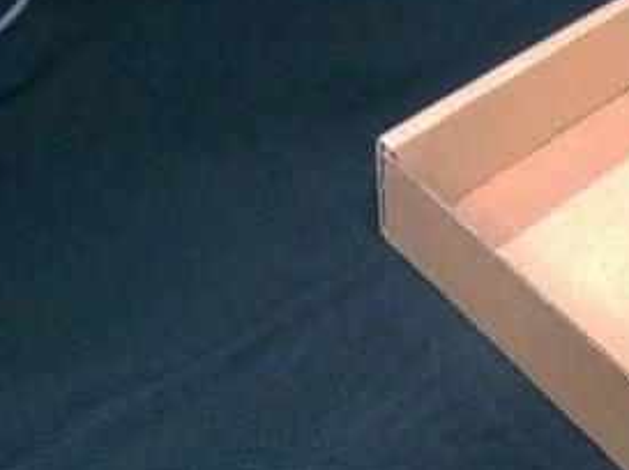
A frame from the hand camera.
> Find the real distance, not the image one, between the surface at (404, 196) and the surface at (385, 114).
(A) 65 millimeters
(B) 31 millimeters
(A) 65 millimeters
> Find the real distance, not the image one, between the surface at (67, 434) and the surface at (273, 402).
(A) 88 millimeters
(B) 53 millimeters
(B) 53 millimeters
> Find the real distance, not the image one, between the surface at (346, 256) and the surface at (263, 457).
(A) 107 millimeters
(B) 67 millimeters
(B) 67 millimeters
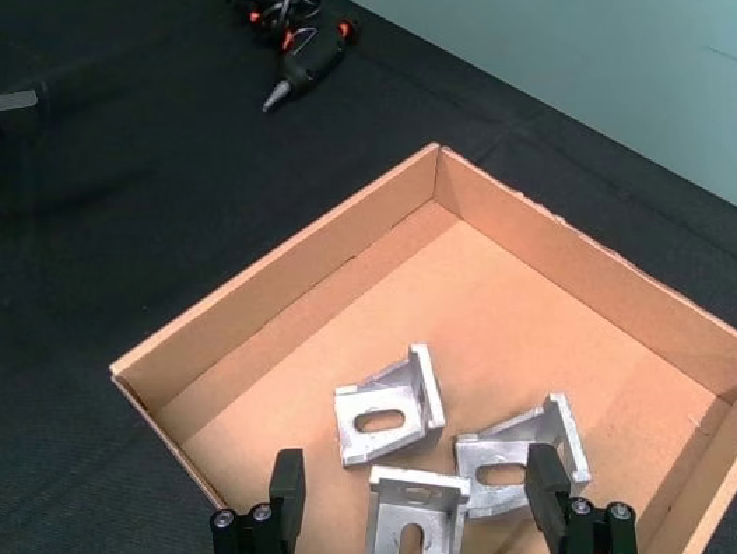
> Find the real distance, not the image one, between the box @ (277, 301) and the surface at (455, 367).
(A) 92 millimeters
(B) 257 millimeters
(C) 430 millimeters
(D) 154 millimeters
(A) 92 millimeters
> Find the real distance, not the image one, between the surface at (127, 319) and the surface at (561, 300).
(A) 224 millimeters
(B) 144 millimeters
(A) 224 millimeters
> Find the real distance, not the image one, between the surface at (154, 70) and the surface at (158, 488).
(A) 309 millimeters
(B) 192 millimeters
(A) 309 millimeters
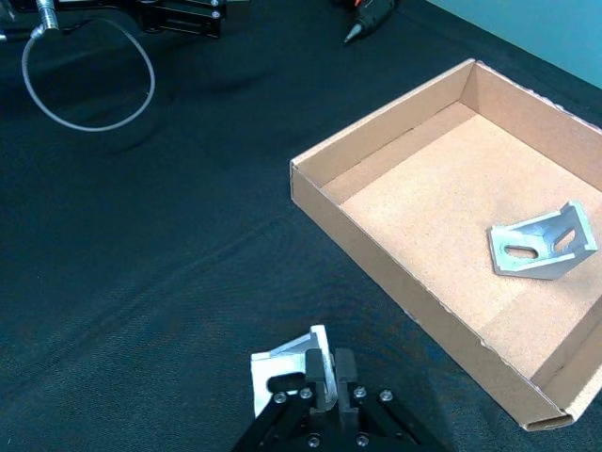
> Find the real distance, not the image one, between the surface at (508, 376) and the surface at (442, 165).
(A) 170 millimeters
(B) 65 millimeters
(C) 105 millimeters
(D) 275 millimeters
(A) 170 millimeters
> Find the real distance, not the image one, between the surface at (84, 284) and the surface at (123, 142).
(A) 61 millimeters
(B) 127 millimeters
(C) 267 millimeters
(B) 127 millimeters
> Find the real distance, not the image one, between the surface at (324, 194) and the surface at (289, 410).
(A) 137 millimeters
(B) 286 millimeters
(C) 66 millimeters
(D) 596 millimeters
(A) 137 millimeters
